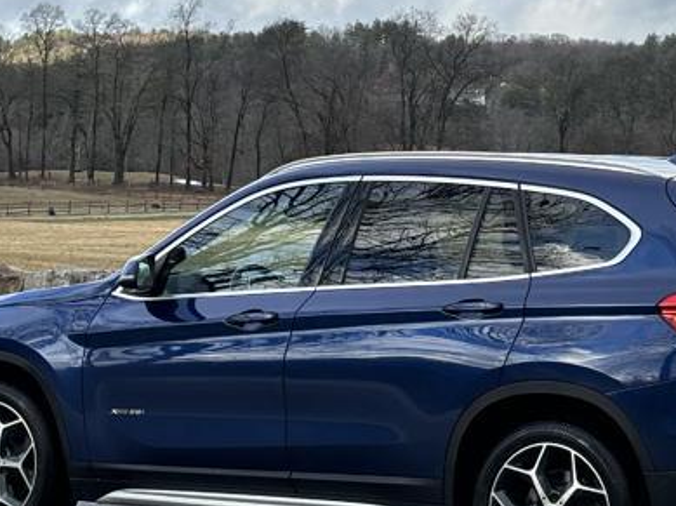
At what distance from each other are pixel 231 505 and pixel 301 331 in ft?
2.80

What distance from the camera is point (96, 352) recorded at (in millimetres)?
7002

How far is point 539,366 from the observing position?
226 inches

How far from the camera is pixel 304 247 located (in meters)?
6.63

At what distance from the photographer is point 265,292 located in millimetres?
6608

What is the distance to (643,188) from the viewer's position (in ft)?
19.4

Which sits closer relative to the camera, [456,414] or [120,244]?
[456,414]

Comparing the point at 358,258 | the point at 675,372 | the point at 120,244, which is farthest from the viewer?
the point at 120,244

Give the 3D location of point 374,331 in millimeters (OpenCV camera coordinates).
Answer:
(150, 320, 6198)

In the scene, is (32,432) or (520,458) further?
(32,432)

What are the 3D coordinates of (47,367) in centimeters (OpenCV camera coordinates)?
(-135, 53, 715)

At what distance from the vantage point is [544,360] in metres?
5.73

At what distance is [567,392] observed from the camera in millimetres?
5695

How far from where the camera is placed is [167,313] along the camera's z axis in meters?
6.85

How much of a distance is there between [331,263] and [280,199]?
48 cm

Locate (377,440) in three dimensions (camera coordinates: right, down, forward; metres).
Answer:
(0.16, 0.76, 6.16)

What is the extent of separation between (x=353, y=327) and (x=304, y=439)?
0.52m

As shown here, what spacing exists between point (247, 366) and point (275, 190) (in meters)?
0.84

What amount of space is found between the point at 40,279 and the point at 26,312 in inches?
213

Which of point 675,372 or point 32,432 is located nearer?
point 675,372

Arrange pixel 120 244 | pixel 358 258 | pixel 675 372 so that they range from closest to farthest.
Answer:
1. pixel 675 372
2. pixel 358 258
3. pixel 120 244

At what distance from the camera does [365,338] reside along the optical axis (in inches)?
244

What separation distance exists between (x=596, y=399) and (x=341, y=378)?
114 centimetres
